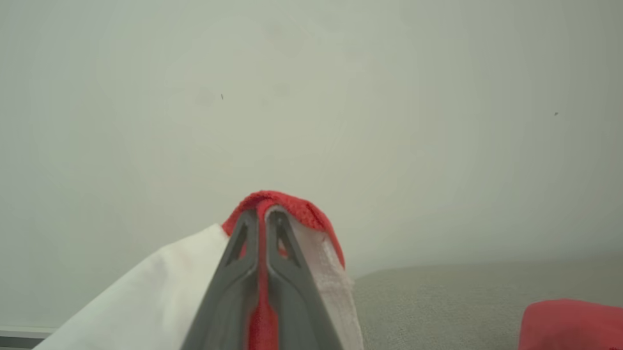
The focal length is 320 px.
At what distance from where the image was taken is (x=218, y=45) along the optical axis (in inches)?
19.84

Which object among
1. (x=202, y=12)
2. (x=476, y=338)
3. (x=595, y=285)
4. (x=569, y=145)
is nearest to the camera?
(x=476, y=338)

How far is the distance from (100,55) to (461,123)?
0.609 m

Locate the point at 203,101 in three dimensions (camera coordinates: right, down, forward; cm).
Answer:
(-18.4, -12.6, 52.7)

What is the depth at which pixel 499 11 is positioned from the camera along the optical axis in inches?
19.76

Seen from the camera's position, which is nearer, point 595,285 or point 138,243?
point 595,285

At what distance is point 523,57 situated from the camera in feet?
1.709

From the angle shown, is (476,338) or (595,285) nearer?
(476,338)

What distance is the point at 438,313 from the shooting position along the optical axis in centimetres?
37.1

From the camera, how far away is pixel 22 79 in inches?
19.68

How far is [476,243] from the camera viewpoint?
61.9 cm

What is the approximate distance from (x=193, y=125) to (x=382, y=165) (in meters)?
0.338

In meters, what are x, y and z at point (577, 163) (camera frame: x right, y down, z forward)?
(0.454, -0.018, 0.574)

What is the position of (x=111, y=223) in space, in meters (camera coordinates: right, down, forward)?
(-0.408, 0.095, 0.581)

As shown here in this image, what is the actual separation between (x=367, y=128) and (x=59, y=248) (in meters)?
0.680

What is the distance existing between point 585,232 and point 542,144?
21.2 centimetres

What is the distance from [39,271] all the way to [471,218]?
0.922m

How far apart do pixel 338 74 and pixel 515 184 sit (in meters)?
0.367

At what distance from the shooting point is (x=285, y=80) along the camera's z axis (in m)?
0.523

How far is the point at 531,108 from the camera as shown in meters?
0.544

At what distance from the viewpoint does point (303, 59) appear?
51.5 cm

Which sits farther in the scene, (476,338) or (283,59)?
(283,59)

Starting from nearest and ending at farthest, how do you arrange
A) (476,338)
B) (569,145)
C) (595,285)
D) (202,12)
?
(476,338)
(595,285)
(202,12)
(569,145)
